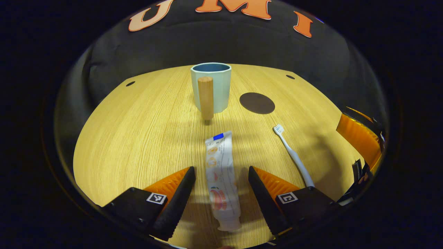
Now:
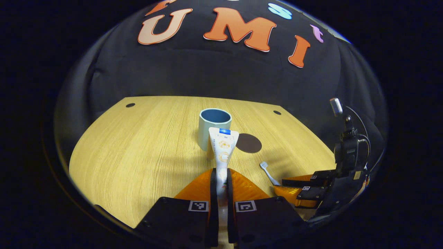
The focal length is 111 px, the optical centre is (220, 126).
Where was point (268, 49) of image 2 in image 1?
[269, 18]
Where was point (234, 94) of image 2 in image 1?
[240, 59]
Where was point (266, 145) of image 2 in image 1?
[280, 106]
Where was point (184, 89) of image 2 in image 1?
[184, 59]
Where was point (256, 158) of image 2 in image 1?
[269, 121]
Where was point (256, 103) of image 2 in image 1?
[266, 68]
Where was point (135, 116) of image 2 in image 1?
[133, 92]
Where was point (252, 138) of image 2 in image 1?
[262, 97]
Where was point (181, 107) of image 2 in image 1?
[181, 75]
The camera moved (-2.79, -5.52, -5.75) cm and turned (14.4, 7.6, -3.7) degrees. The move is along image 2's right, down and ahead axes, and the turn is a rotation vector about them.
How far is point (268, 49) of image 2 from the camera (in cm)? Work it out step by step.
Same point in image 1: (269, 18)
Lens distortion: too large to triangulate
Depth by eye ≈ 48.0 cm
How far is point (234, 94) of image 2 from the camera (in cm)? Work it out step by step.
Same point in image 1: (240, 59)
Lens distortion: too large to triangulate
Depth by eye ≈ 68.3 cm
